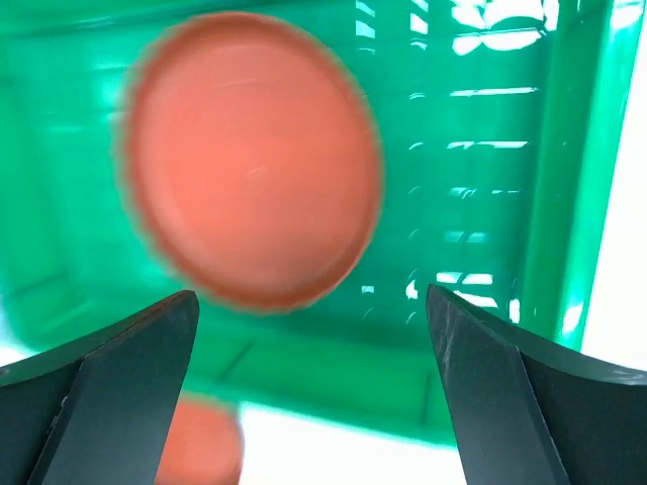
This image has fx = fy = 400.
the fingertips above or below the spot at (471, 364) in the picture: above
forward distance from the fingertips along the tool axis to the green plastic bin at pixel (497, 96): 11 cm
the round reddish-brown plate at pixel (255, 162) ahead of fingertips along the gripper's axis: 12 cm
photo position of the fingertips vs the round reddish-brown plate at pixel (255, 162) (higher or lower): lower
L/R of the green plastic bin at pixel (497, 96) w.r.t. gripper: right
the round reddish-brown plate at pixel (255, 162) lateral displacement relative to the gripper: 4 cm to the left
